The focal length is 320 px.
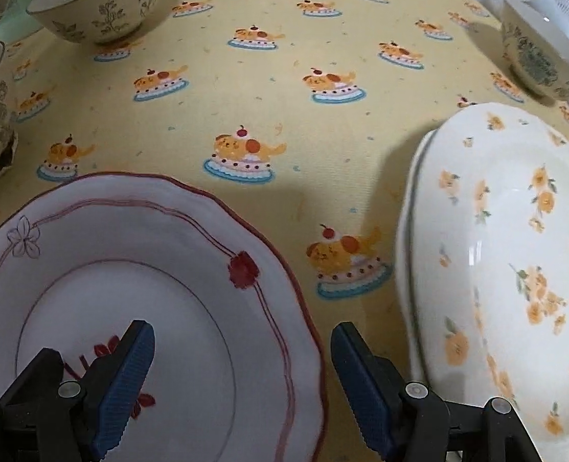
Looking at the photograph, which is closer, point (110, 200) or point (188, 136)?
point (110, 200)

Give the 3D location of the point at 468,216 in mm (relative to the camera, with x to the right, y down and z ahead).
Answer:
(75, -7, 113)

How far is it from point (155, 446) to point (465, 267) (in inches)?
5.68

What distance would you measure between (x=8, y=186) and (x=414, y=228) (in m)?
0.24

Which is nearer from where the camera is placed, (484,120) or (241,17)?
(484,120)

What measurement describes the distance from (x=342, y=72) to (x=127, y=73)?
0.509ft

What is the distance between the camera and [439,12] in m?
0.26

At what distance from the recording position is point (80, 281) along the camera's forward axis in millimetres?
124

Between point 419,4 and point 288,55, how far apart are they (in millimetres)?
212

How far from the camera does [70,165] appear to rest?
15.8 centimetres

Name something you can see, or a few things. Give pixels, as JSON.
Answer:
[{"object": "small green-pattern bowl", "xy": [545, 48]}]

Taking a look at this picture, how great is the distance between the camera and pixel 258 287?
108 mm

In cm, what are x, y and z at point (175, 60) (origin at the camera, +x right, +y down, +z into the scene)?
(-7.5, -12.7, 19.6)

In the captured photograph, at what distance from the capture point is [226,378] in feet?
0.38

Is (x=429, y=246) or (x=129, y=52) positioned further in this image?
(x=129, y=52)

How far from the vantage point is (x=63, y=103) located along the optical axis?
0.18 metres

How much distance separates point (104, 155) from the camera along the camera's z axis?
16.1cm

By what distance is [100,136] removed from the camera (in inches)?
6.58
